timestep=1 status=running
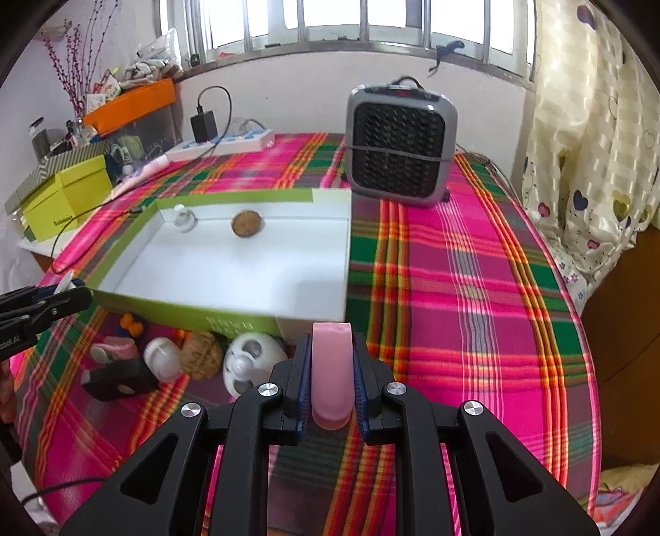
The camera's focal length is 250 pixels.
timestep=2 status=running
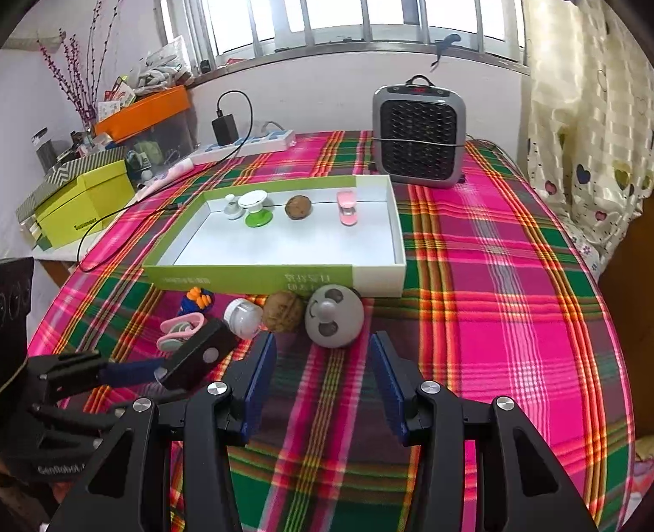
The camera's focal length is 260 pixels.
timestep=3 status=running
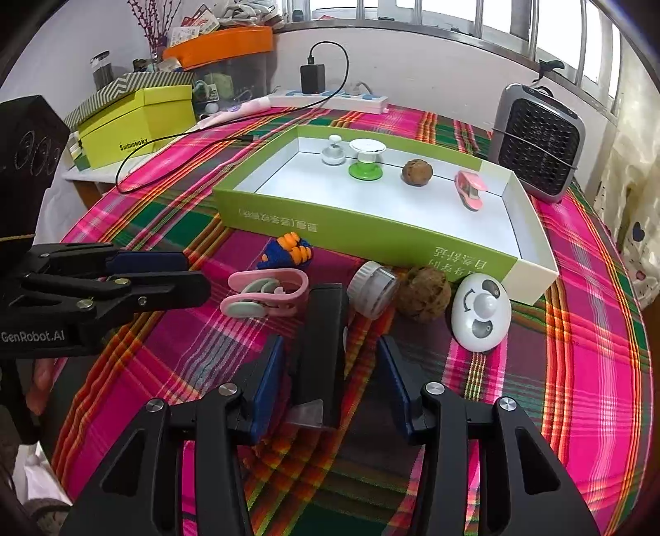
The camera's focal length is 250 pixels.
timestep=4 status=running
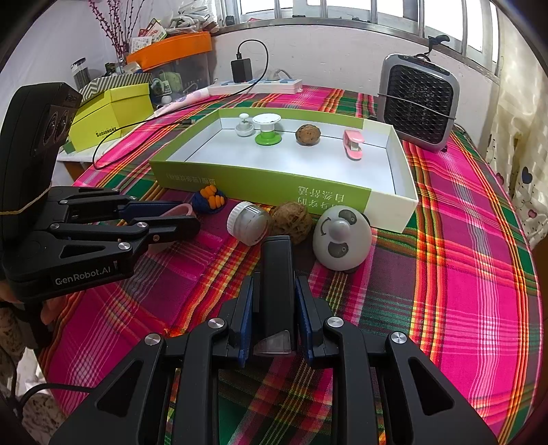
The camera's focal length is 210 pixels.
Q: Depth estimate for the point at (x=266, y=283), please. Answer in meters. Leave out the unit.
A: 0.103
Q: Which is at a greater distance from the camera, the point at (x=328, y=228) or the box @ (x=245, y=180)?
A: box @ (x=245, y=180)
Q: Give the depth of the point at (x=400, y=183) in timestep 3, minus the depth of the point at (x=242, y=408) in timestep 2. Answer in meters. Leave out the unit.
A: 0.152
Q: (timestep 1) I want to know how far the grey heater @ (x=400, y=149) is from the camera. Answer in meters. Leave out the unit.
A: 0.224
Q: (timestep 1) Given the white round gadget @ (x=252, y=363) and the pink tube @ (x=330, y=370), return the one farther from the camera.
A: white round gadget
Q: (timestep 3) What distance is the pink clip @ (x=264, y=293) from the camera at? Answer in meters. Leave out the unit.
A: 0.128
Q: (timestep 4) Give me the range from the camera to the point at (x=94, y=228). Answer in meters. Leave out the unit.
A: 0.090
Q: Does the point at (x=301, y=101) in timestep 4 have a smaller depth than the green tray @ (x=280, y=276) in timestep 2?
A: no
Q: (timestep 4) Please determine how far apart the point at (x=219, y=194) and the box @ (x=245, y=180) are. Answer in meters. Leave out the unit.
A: 0.030
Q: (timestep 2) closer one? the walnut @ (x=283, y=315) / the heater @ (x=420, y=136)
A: walnut
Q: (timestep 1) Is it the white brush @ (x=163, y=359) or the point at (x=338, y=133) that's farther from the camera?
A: point at (x=338, y=133)
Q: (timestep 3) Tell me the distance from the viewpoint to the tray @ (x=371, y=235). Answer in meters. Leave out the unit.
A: 0.144
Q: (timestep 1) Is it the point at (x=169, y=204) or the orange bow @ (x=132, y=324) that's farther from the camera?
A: point at (x=169, y=204)
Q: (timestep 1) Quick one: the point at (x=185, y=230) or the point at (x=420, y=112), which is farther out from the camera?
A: point at (x=185, y=230)
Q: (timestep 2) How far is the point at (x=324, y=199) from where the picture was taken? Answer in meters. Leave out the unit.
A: 0.303
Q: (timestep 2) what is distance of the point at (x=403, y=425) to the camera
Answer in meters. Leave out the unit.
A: 0.066
